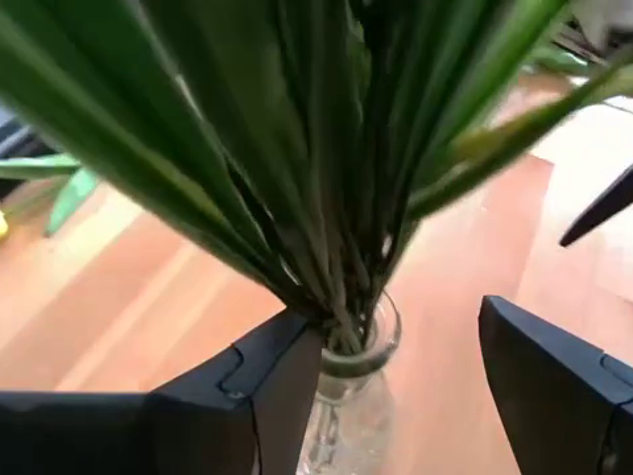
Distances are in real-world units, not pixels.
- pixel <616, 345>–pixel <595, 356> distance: 27.2 centimetres
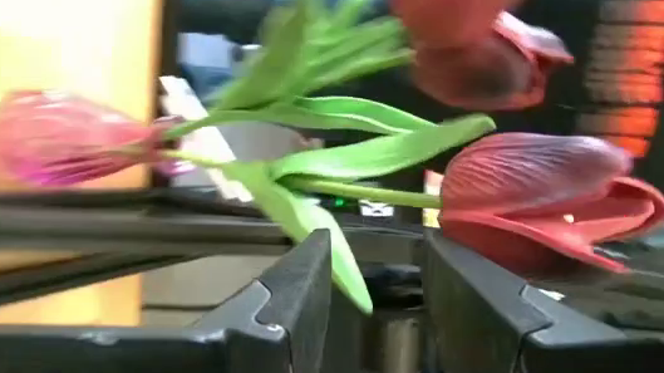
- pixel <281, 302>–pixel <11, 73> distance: 33.2 centimetres
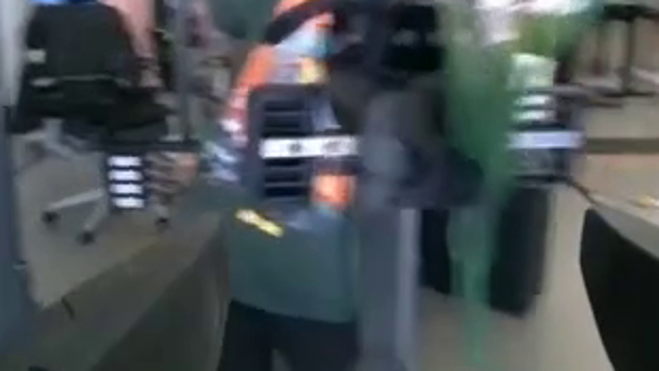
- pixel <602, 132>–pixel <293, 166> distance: 523.3 centimetres
